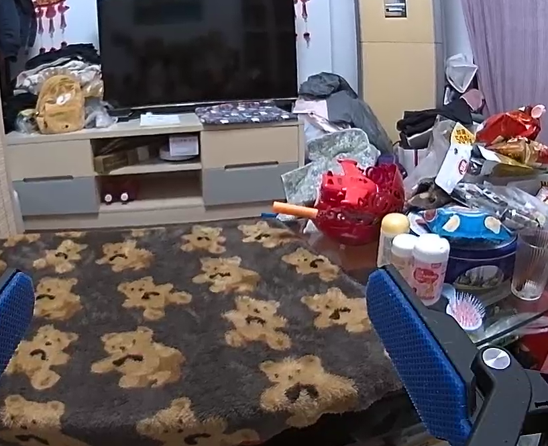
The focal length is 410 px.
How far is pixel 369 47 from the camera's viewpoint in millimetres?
2064

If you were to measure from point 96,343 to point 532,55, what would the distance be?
2057 mm

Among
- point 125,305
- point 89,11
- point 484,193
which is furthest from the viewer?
point 89,11

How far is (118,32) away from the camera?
1885 millimetres

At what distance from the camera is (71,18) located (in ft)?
6.28

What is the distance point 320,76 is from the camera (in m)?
2.22

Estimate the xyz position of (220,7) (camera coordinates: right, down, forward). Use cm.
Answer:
(-25.9, -115.1, 199.2)

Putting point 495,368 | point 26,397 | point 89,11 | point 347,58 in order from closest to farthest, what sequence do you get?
point 495,368, point 26,397, point 89,11, point 347,58

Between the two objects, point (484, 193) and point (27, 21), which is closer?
point (484, 193)

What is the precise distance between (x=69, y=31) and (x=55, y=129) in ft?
2.34

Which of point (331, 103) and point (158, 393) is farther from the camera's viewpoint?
point (331, 103)

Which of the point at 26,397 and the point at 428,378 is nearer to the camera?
the point at 428,378

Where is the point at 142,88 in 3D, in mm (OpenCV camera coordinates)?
(-683, -703, 2011)

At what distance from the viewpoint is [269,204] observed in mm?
2027

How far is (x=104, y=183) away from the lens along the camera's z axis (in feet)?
6.18

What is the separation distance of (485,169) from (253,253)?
502 millimetres

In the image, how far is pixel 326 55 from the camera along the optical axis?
2.36 metres

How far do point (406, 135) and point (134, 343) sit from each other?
1733 mm

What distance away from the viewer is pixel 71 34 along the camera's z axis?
6.387 ft

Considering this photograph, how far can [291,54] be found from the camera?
2.17 m

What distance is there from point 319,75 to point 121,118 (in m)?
1.12

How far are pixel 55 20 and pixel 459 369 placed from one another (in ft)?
8.17

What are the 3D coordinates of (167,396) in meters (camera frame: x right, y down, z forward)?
(-0.116, 0.210, 0.450)
